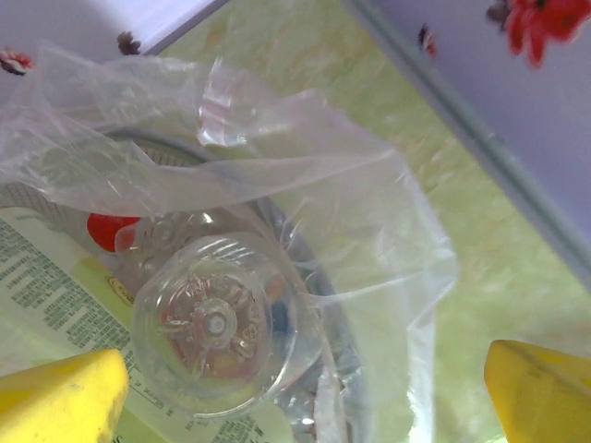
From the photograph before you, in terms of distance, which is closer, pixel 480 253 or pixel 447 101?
pixel 480 253

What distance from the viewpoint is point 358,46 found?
17.97 inches

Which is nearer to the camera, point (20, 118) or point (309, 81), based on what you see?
point (20, 118)

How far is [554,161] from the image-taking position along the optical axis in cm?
35.5

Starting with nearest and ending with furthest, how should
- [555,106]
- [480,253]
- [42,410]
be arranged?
1. [42,410]
2. [555,106]
3. [480,253]

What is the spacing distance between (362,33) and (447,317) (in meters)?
0.359

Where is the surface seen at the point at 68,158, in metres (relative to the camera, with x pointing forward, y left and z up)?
(0.165, 0.106, 0.030)

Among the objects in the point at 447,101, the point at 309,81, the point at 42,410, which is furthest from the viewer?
the point at 309,81

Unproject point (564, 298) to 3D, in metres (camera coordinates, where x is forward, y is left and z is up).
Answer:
(0.340, -0.255, -0.073)

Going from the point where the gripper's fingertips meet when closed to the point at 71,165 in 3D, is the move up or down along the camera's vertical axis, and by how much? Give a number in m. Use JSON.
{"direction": "up", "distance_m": 0.063}

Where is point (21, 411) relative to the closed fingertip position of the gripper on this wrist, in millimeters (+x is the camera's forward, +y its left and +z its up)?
(-30, 51, 3)

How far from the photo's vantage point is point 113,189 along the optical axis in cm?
16.9

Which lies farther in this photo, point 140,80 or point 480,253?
point 480,253

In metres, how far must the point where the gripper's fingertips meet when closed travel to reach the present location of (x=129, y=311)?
0.107

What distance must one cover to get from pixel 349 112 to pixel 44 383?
0.420m

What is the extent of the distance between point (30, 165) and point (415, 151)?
358 millimetres

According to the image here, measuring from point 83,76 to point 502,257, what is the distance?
37.9 centimetres

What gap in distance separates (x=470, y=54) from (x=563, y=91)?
0.385 feet

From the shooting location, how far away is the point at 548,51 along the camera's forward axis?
0.291 metres

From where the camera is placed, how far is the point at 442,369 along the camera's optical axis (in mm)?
353

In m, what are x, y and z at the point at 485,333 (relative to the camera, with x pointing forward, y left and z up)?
(0.351, -0.184, -0.110)

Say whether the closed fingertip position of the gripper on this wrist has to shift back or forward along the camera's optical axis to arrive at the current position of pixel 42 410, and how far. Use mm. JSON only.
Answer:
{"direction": "back", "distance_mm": 27}

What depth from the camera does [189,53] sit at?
0.526 m

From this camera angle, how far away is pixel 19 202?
0.181 metres

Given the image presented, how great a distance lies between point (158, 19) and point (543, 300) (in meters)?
0.604

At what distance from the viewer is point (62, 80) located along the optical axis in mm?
164

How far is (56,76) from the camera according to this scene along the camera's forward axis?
6.50 inches
